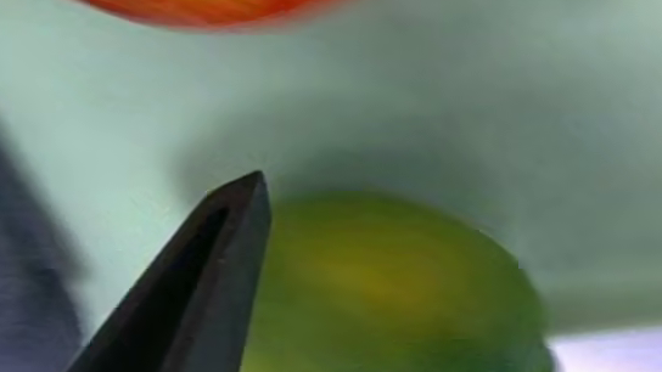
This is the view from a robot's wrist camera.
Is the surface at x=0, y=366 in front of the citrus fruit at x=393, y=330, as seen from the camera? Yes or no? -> no
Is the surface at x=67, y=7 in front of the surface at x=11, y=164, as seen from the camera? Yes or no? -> yes
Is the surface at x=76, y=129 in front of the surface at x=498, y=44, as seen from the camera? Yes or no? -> no
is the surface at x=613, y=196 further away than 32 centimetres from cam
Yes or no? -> no
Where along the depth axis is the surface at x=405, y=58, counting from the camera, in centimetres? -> around 18.3 centimetres
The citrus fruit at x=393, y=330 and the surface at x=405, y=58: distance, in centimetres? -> around 6.3 centimetres
